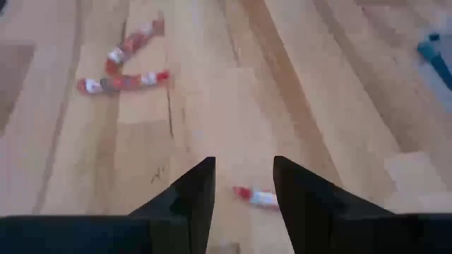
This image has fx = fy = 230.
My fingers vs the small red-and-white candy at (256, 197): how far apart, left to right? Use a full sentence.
The horizontal offset in the image from the tool tip to the small red-and-white candy at (256, 197) is 0.5 inches to the right.
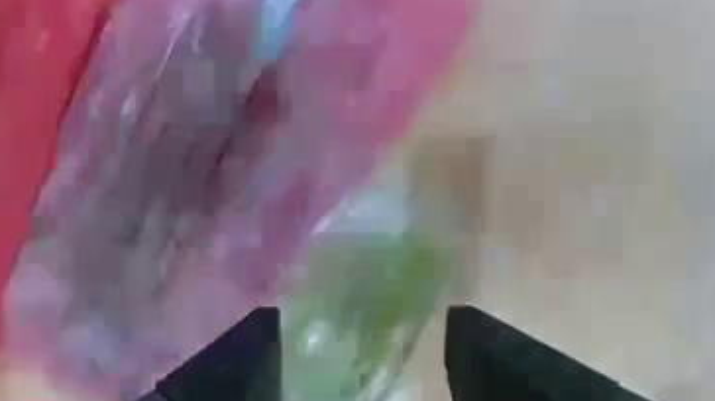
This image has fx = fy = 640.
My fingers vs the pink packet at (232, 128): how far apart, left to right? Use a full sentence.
The horizontal offset in the image from the tool tip to the pink packet at (232, 128) is 1.0 inches to the left.
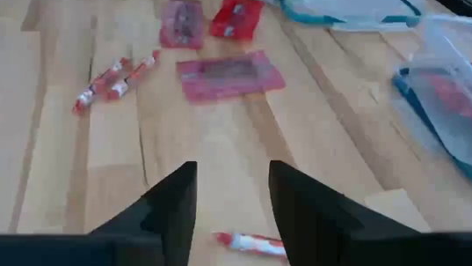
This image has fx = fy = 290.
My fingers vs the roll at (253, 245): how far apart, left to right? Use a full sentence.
The horizontal offset in the image from the tool tip to the roll at (253, 245) is 0.8 inches to the right.
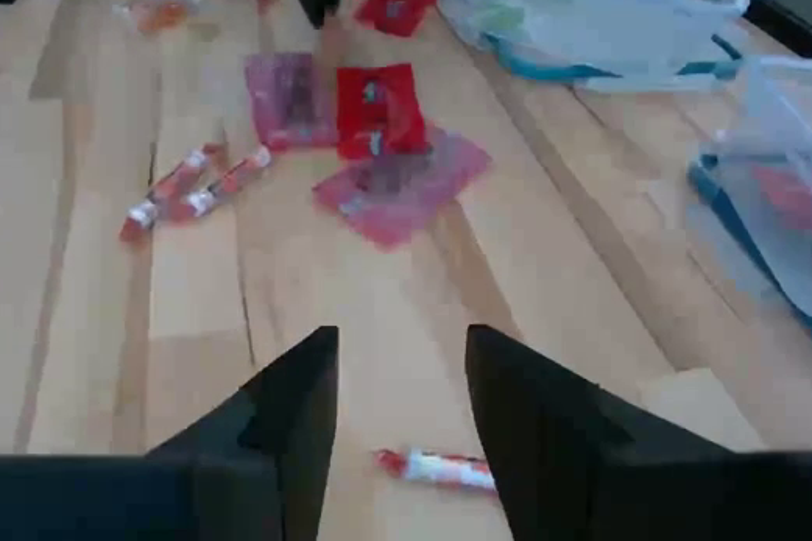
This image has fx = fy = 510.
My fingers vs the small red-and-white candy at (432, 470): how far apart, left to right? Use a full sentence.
The horizontal offset in the image from the tool tip to the small red-and-white candy at (432, 470) is 0.7 inches to the right.
